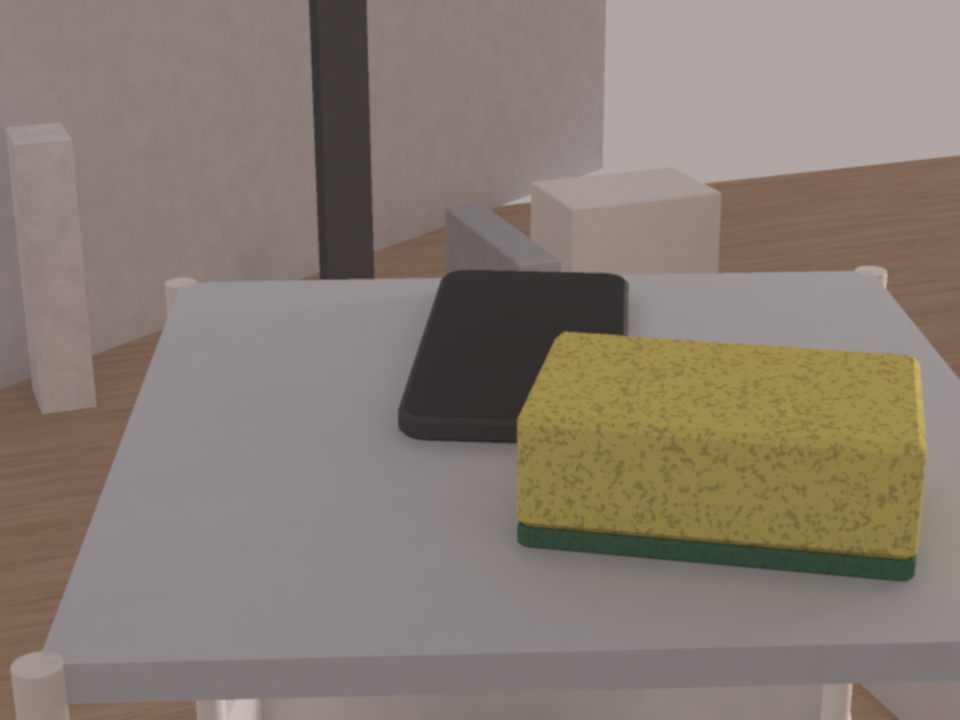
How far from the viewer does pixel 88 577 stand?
0.451 m

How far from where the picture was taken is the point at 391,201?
5457 millimetres

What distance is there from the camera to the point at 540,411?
1.493ft

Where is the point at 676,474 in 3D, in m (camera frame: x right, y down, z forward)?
(0.051, 0.030, 0.448)

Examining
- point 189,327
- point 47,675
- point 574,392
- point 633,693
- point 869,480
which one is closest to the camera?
point 47,675

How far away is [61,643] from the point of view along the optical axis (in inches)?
16.52

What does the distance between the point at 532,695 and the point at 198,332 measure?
53.9 cm

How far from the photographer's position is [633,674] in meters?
0.418

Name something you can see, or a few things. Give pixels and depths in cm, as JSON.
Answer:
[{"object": "sponge", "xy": [724, 455], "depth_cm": 44.3}]

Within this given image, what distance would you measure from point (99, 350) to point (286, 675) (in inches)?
170.14

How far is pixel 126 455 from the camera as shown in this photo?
523mm

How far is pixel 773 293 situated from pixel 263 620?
0.298m

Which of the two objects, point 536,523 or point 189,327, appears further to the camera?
point 189,327

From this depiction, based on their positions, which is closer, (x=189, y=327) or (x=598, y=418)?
(x=598, y=418)

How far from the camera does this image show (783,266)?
17.354 ft

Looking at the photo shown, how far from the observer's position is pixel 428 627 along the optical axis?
0.426m

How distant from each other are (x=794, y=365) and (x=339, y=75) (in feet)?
7.238

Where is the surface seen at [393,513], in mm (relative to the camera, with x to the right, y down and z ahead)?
(-24, 43, 485)
